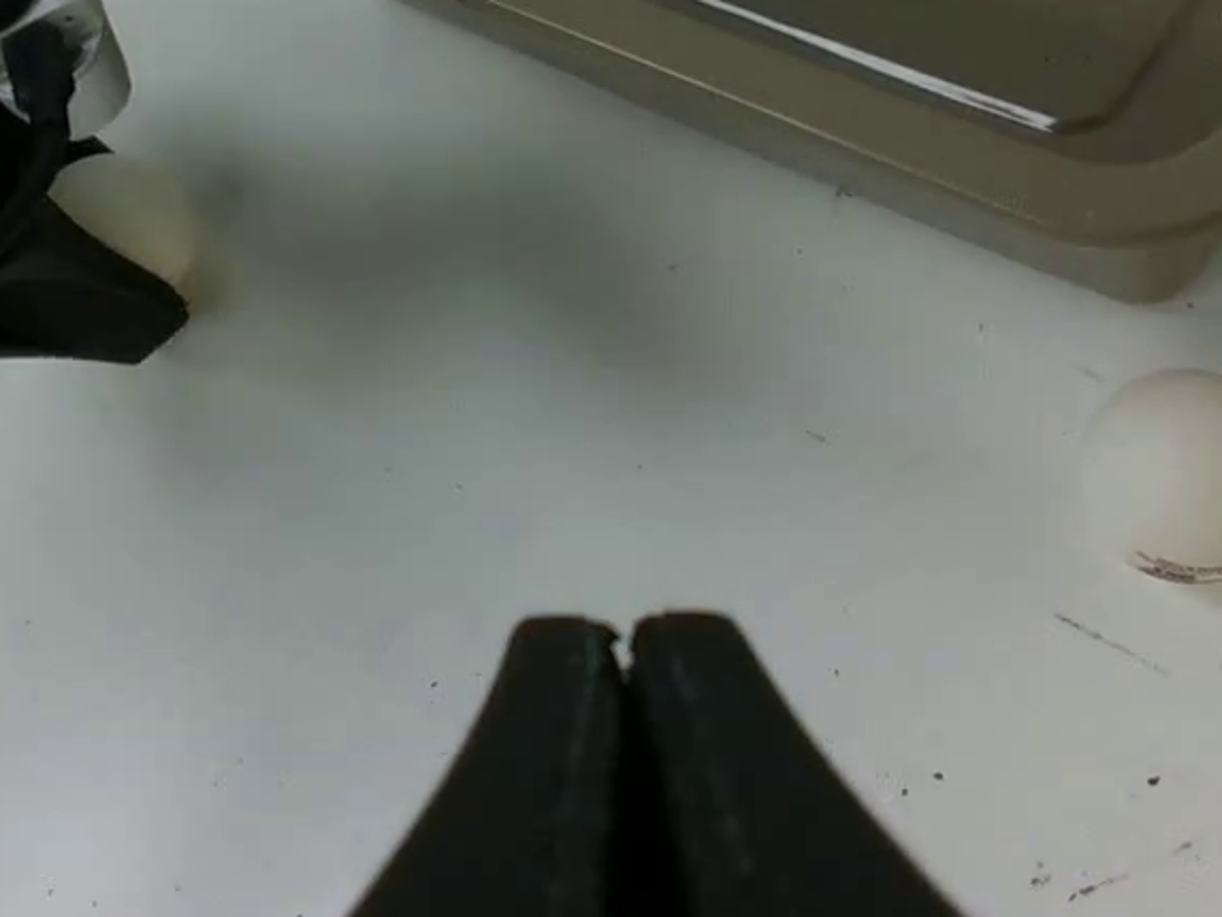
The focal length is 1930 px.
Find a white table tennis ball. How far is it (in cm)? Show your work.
Pixel: (1193, 457)
Edge pixels: (1191, 369), (1191, 581)
Apparent span = 581 - 369 = 212 px
True span ≈ 3.9 cm
Depth = focal length × true span / apparent span = 1930 × 3.9 / 212 = 35.5 cm
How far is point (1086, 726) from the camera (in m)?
0.374
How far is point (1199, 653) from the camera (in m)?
0.374
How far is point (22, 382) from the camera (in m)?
0.504
